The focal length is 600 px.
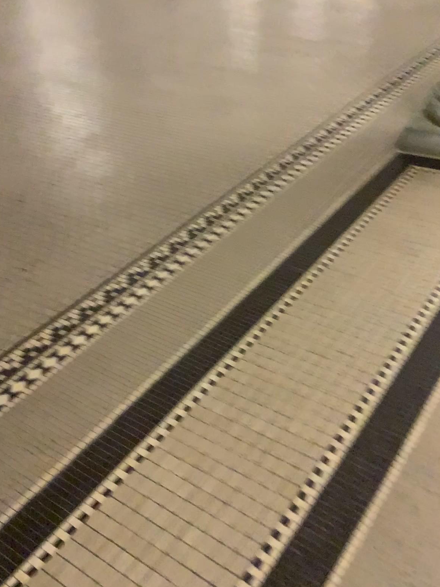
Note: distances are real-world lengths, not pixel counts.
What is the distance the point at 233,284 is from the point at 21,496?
102cm

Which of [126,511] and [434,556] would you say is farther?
[126,511]

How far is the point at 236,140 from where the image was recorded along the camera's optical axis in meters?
3.32

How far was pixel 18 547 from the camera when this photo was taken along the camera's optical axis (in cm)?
143

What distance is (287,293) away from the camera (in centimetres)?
214

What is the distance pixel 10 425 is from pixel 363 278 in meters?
1.27

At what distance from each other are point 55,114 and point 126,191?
1.33 meters

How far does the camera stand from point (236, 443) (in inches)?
63.7

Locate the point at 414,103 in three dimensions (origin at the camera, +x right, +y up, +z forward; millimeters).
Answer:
(1156, 1127, 3498)

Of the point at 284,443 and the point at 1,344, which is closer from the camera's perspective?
the point at 284,443

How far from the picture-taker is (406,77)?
385 centimetres

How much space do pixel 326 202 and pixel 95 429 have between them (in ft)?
4.86

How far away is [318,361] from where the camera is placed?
72.6 inches

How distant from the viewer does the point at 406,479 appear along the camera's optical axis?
1.47 meters

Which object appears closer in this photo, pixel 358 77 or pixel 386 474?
pixel 386 474

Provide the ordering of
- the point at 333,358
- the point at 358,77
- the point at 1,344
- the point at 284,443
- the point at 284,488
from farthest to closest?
the point at 358,77, the point at 1,344, the point at 333,358, the point at 284,443, the point at 284,488

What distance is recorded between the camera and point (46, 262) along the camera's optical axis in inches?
96.2

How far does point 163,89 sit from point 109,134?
828 mm

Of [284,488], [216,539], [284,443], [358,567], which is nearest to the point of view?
[358,567]

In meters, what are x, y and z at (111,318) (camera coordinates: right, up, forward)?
(-0.38, -0.09, 2.11)

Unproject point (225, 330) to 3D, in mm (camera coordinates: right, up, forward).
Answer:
(18, -121, 1998)

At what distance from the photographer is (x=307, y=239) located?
7.89ft

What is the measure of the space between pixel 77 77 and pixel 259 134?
1.89 meters
